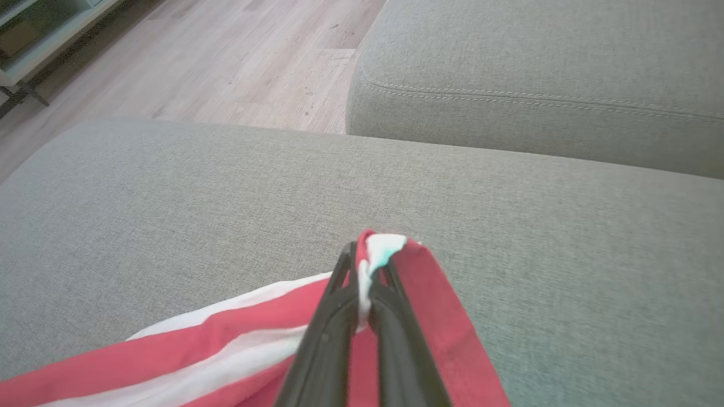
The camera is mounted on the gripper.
| point column 249, row 63 depth estimate | 113 cm |
| point column 476, row 175 distance to camera | 21 cm |
| point column 146, row 173 distance from point column 173, row 41 | 151 cm |
| straight-line distance point column 436, row 124 to point column 277, row 90 | 79 cm |
| dist point column 476, row 175 to point column 475, row 264 | 7 cm |
| camera-to-point column 146, row 173 distance | 29 cm |
| range to point column 173, row 41 | 141 cm |
